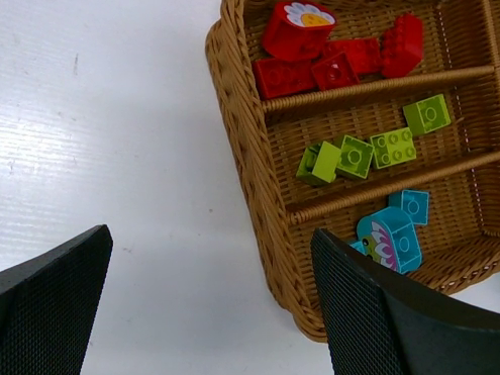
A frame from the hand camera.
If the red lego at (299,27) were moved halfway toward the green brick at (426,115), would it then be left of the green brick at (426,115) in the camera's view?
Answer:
yes
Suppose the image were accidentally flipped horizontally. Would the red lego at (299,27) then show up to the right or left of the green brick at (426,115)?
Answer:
right
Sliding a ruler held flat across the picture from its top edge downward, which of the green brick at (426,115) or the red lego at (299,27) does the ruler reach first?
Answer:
the red lego
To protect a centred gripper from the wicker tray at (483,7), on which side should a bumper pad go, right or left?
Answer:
right
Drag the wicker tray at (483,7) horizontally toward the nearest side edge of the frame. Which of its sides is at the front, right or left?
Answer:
right
